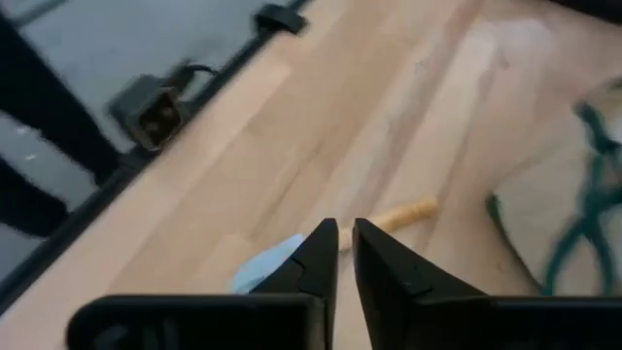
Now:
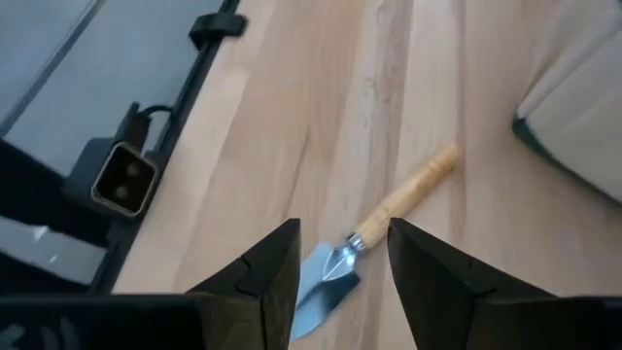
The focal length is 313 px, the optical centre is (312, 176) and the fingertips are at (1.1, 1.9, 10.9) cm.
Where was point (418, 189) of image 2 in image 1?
[392, 222]
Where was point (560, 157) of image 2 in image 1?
[510, 237]
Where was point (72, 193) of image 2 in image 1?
[112, 113]
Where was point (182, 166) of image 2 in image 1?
[205, 125]
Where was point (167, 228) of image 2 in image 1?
[174, 172]
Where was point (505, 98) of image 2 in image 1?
[489, 177]
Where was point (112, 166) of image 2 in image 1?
[155, 105]
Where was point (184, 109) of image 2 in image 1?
[225, 76]
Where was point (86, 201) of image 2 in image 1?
[113, 123]
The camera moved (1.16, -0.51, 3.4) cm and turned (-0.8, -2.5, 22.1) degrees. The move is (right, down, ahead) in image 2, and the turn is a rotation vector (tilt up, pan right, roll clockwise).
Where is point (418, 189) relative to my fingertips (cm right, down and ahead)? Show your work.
Match in image 1: (392, 222)
Lens distortion: small
Without the rotation = (392, 222) rotated by (0.8, 2.5, -22.1) degrees = (417, 182)
Shift in y = 182 - 189 = -7 px, too small to triangulate
Estimated depth ~ 21.1 cm
Right of the camera = (x - centre x) * depth / focal length = (418 - 312) * 21.1 / 313 = 7.1 cm
Down from the camera = (y - centre y) * depth / focal length = (189 - 176) * 21.1 / 313 = 0.9 cm
Offset = (right, down, depth) - fingertips = (7.1, 0.9, 21.1) - (1.1, 1.9, 10.9) = (6.0, -1.0, 10.2) cm
Between the fingers? no
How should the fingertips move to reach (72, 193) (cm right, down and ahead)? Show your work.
Match in image 1: (112, 113)
Lens distortion: small
Without the rotation = (112, 113) rotated by (0.8, 2.5, -22.1) degrees = (121, 186)
Shift in x = 121 - 72 = 49 px
Pixels from centre = 121 - 312 = -191 px
Depth = (focal length * move right - pixels from centre * move ahead) / shift = (313 * 1.16 - (-191) * 3.4) / 49 = (363.08 - (-649.4)) / 49 = 1012.48 / 49 = 20.7 cm
Right of the camera ~ -16.1 cm
Down from the camera ~ 1.2 cm
Offset = (right, down, depth) - fingertips = (-16.1, 1.2, 20.7) - (1.1, 1.9, 10.9) = (-17.2, -0.7, 9.8) cm
Between the fingers? no
